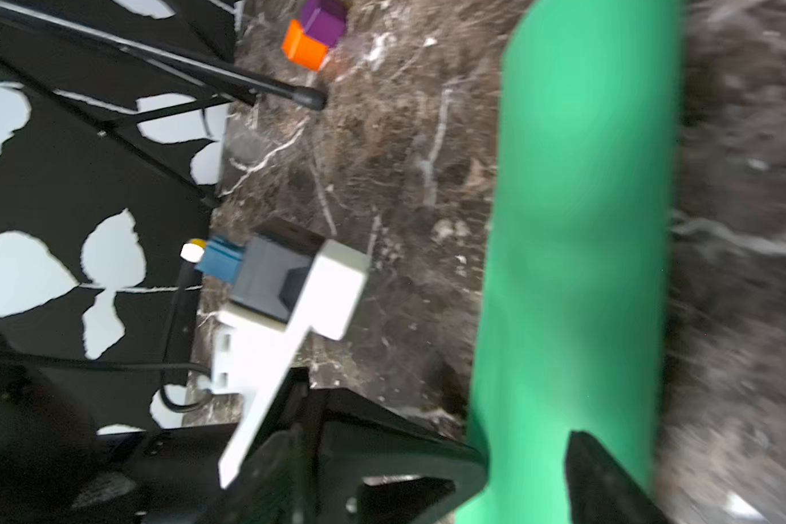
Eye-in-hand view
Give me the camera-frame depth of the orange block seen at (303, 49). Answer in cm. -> 35.0 centimeters from the camera.
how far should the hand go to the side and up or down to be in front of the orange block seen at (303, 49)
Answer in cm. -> 11.6 centimeters to the left and 6.6 centimeters up to line up with the orange block seen at (303, 49).
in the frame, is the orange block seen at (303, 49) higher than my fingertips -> Yes.
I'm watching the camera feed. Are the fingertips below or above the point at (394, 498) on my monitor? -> The fingertips appear above the point at (394, 498) in the picture.
